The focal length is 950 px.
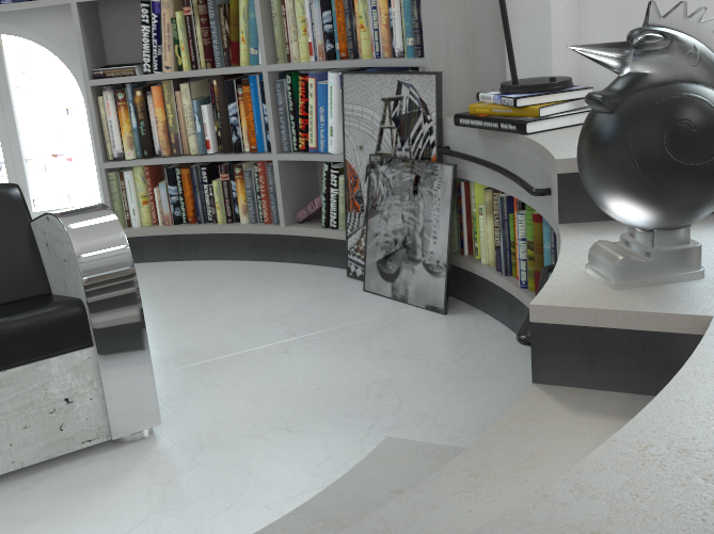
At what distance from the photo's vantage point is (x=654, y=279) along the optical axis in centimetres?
197

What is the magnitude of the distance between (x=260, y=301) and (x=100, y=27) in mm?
1760

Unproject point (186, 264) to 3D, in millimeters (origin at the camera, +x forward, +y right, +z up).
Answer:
(4520, -822, 10)

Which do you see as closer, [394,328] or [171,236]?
[394,328]

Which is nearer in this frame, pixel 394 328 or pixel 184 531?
pixel 184 531

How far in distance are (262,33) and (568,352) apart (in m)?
2.62

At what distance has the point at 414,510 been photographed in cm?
153

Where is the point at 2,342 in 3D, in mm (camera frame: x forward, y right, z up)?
(2409, -920, -197)

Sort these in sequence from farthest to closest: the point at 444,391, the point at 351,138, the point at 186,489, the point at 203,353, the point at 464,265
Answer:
the point at 351,138 → the point at 464,265 → the point at 203,353 → the point at 444,391 → the point at 186,489

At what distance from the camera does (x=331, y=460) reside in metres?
2.46

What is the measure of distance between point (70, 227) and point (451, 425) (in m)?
1.17

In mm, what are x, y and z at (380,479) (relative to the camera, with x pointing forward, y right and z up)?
(1991, 49, -448)

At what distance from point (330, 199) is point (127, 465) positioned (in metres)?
1.92

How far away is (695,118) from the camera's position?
1.84 meters

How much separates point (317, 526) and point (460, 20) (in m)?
2.24

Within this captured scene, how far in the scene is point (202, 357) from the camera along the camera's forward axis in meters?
3.28

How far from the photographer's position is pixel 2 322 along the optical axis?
2.42 m

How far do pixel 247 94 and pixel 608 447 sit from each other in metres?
3.23

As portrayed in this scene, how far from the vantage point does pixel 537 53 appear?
11.4ft

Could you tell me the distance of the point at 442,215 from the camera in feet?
11.3

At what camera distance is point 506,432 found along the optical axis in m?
1.77

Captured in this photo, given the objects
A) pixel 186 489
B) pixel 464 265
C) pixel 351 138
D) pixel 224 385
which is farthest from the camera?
pixel 351 138

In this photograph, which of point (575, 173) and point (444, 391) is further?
point (444, 391)
